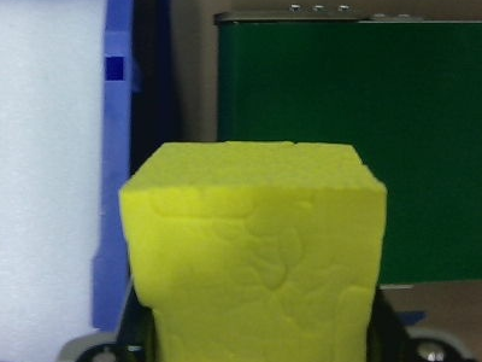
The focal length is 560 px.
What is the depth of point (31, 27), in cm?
32.7
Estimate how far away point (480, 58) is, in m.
0.32
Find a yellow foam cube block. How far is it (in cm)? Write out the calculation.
Position in the image: (254, 238)
Endpoints: (131, 266), (378, 266)
Size in the image = 378 − 131 = 247 px
Physical size ≈ 5.3 cm
Depth = focal length × physical size ÷ size in the image = 560 × 5.3 ÷ 247 = 12.0 cm
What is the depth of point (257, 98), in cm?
30.5
